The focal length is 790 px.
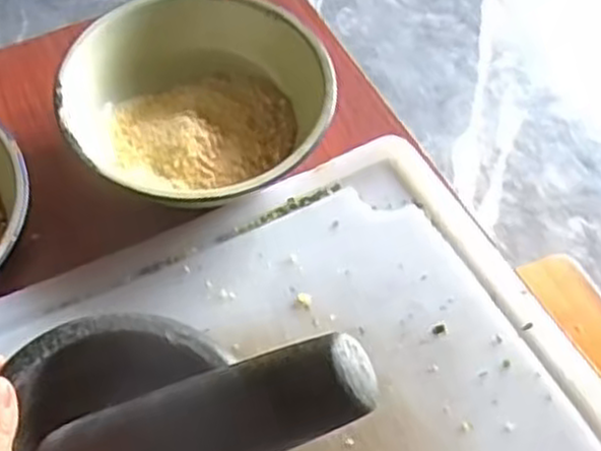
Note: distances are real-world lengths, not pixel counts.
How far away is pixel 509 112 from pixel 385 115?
2.427ft

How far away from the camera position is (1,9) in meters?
1.298

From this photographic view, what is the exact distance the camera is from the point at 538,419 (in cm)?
48.8

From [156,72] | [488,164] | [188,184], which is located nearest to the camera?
[188,184]

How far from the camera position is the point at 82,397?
39.1cm

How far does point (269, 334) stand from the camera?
1.659ft

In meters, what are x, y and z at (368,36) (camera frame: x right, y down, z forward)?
(0.110, -0.317, 1.366)

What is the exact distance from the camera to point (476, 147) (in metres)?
1.257

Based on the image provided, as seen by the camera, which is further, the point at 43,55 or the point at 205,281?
the point at 43,55

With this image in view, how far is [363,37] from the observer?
1.365 meters

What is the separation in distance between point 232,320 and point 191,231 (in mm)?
78

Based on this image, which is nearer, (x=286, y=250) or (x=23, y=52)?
(x=286, y=250)

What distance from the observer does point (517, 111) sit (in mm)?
1321

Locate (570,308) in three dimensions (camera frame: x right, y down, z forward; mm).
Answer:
(263, 82, 815)

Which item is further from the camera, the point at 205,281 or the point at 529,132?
the point at 529,132

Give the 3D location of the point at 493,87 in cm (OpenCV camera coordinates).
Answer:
(30.8, -22.0, 133.2)

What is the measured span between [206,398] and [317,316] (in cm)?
19.2

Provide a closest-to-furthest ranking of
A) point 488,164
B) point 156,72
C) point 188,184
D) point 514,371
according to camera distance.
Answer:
point 514,371
point 188,184
point 156,72
point 488,164

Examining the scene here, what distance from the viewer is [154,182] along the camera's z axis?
56.7 centimetres

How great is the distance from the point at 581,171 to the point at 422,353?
844 mm

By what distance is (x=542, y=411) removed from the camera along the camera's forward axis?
49.2 cm

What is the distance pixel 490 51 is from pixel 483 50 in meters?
0.012

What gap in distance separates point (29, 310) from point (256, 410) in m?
0.243
